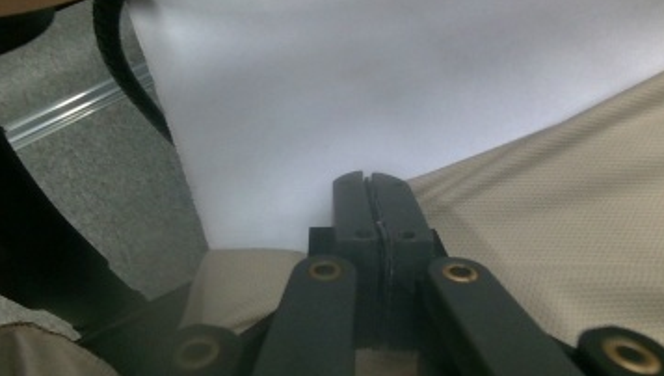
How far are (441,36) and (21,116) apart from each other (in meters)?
1.28

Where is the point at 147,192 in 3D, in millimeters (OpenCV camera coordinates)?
(-436, 11, 950)

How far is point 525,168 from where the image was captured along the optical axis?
0.411ft

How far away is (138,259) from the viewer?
2.883ft

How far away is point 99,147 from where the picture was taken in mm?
1015

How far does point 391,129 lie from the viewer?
142 mm

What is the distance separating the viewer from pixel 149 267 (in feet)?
2.85

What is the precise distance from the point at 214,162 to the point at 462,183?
0.266 ft

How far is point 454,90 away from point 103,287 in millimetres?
293

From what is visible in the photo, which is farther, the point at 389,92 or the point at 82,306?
the point at 82,306

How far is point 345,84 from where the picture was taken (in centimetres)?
15.2

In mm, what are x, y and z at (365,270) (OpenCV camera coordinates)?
(7, 17, 81)

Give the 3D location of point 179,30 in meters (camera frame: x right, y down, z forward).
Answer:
(-0.061, -0.063, 0.160)

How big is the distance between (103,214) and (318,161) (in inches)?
37.87

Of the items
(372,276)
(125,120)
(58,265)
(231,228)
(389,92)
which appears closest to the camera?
(372,276)

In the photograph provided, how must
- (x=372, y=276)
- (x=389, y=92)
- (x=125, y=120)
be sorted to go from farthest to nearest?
1. (x=125, y=120)
2. (x=389, y=92)
3. (x=372, y=276)

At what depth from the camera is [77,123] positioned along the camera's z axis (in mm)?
1054

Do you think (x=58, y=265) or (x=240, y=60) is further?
(x=58, y=265)

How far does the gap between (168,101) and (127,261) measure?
2.797ft

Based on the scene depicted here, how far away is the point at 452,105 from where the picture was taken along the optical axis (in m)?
0.15

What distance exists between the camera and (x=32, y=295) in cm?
26.8

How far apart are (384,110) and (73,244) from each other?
0.23 m

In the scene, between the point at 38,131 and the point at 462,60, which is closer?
the point at 462,60
